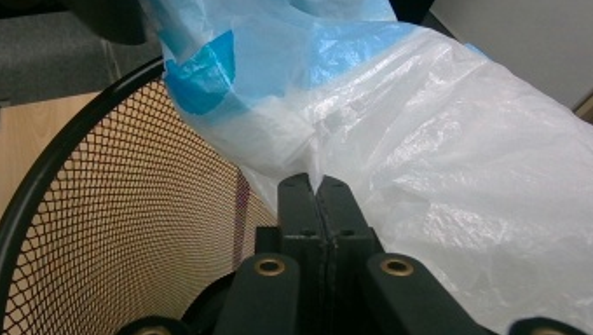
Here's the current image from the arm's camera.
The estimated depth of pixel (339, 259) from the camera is 7.7 cm.
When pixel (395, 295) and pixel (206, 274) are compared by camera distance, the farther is pixel (206, 274).
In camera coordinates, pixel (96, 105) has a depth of 11.8 cm.
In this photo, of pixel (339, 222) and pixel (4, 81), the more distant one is pixel (4, 81).
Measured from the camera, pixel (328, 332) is 7.8 cm away.
